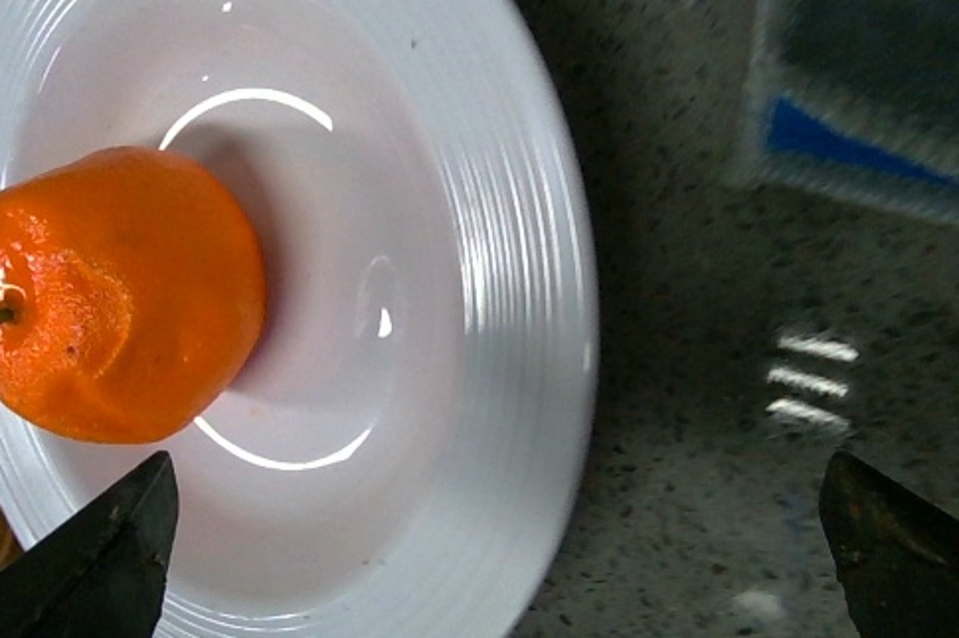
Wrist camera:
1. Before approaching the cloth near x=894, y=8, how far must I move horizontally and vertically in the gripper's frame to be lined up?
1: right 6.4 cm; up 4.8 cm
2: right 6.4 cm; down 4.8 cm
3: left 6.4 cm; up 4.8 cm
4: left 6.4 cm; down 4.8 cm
1
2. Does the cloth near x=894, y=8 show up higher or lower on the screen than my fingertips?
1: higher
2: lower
1
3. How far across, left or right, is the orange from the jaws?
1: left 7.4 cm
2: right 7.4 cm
1
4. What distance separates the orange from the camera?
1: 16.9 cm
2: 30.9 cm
1
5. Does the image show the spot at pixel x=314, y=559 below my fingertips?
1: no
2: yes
2
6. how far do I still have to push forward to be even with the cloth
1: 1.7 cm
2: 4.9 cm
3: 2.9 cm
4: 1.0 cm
2
